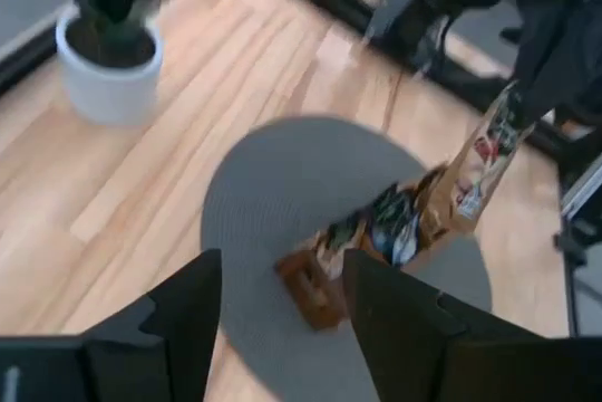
Prompt: To push the potted plant off the farther of the photo's left and right edges, which side of it do I poke, right or left?
Response: left

Prompt: Which edge of the potted plant, right or left as the camera sees it, should a person grab to hold it at the end nearest the gripper?
Response: right

